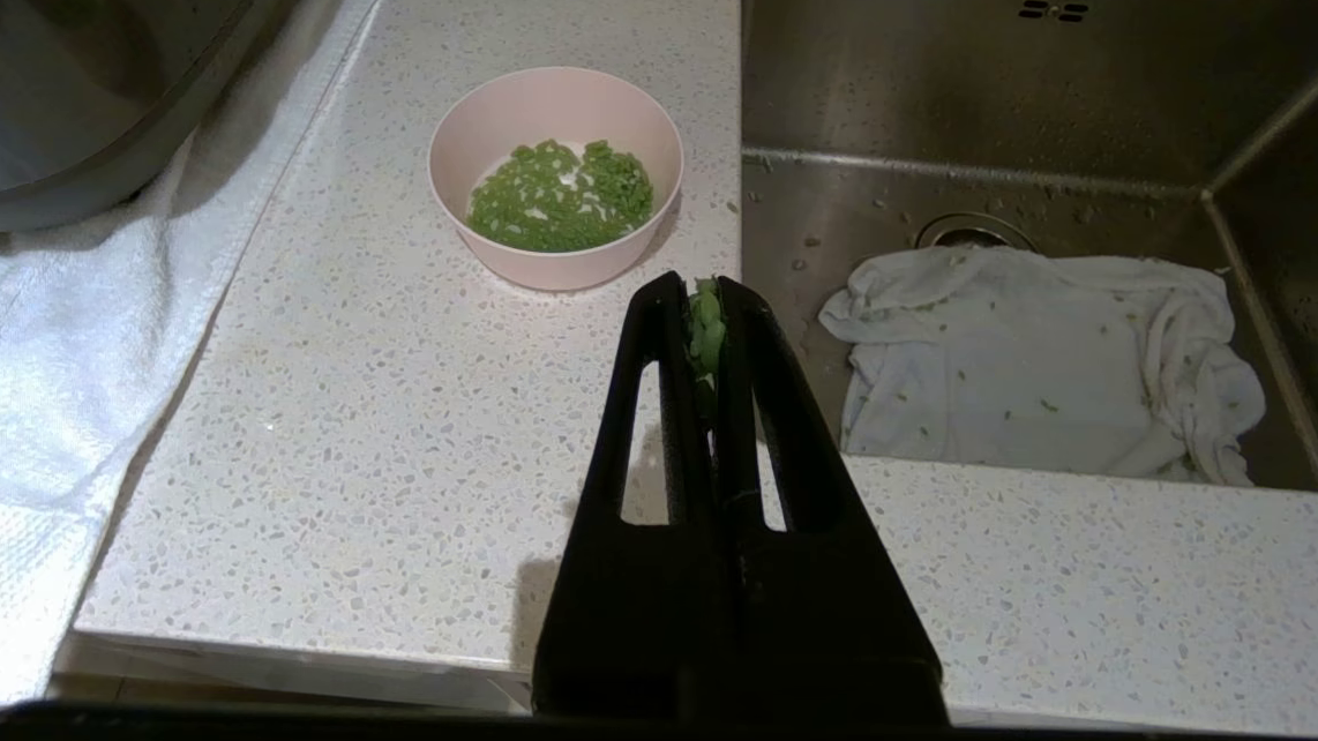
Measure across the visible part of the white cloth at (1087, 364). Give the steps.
True size ≈ 30.6 cm
Edge pixels: (854, 346), (1255, 377)
Size in the image = sqrt((1255 - 854)^2 + (377 - 346)^2) = 402 px
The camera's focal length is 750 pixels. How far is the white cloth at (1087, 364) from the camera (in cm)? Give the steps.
Depth = focal length * true size / size in the image = 750 * 30.6 / 402 = 57.1 cm
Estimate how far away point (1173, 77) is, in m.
0.572
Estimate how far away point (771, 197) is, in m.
0.636
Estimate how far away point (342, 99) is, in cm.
40.9
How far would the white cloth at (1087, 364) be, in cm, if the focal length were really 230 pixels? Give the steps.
Depth = focal length * true size / size in the image = 230 * 30.6 / 402 = 17.5 cm
